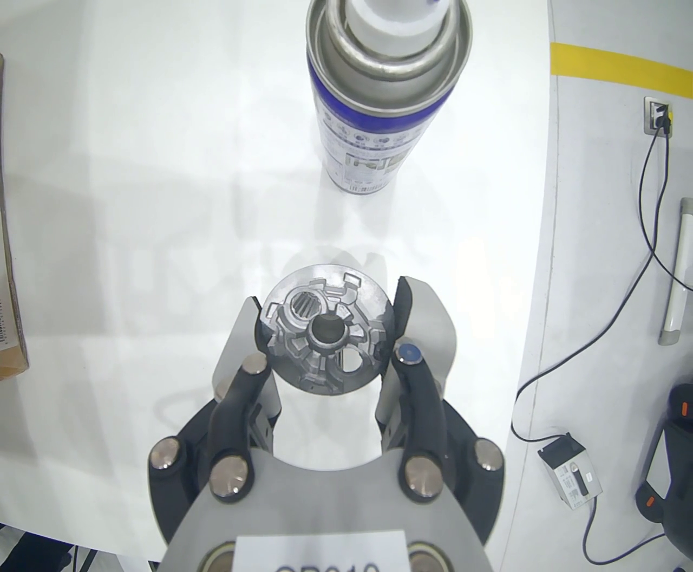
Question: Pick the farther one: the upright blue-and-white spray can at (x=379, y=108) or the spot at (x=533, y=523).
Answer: the spot at (x=533, y=523)

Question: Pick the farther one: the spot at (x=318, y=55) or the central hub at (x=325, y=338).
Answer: the central hub at (x=325, y=338)

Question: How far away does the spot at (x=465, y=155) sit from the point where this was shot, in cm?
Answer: around 15 centimeters

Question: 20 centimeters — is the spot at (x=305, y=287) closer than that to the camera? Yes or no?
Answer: yes

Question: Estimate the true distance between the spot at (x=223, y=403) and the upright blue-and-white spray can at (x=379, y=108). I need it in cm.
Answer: around 9 centimeters

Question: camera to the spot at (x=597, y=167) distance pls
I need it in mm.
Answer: around 686 millimeters

